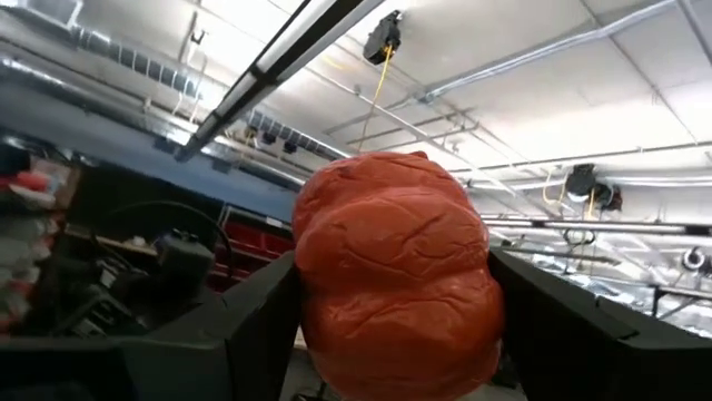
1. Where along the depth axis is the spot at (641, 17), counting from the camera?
Maybe 1938 mm.
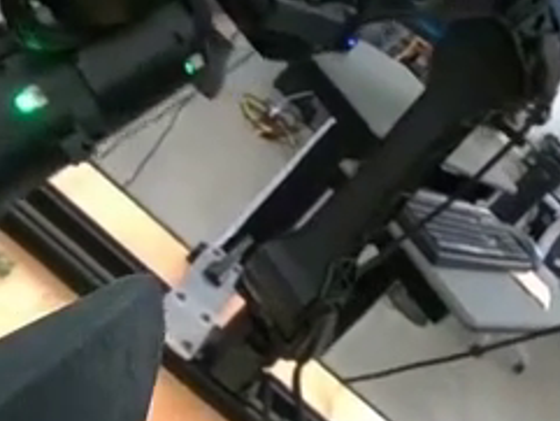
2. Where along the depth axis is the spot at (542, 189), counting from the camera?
Maybe 3108 mm.
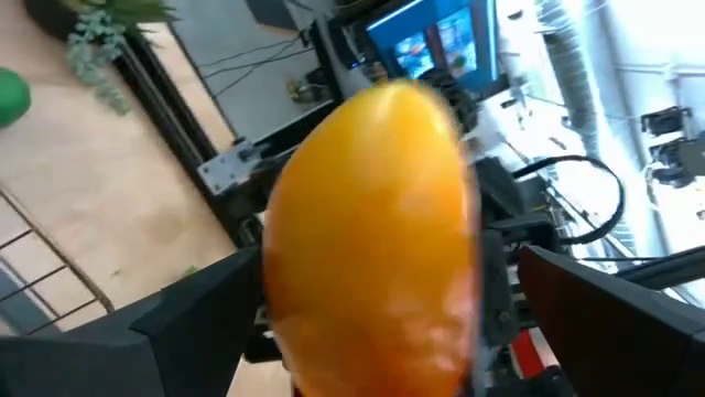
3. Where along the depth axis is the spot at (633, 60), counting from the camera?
Maybe 3247 mm.
